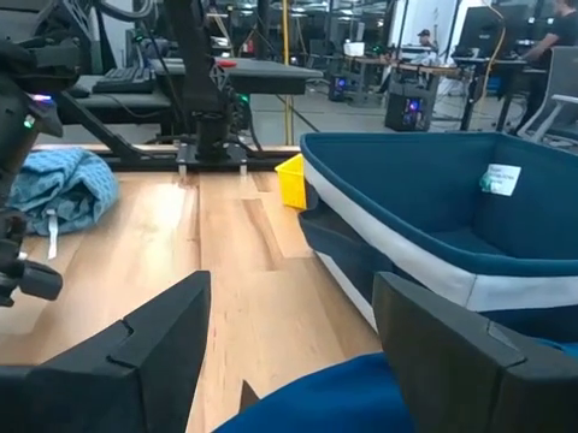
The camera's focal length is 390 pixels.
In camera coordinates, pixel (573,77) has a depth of 297.3 cm.
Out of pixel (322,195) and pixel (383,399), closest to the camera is pixel (383,399).
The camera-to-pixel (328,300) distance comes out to 38.4 cm.
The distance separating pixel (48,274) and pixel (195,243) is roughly 17.8 cm.
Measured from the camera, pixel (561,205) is 44.3 cm away.
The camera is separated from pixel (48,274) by 30.3 cm.
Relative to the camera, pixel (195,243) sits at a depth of 45.9 cm.
